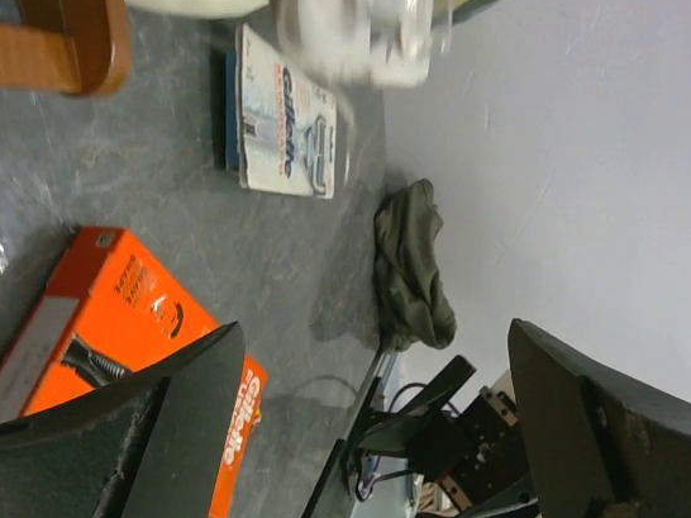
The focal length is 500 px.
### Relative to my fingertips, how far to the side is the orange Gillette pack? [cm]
Left 11.3 centimetres.

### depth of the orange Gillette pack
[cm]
21.2 centimetres.

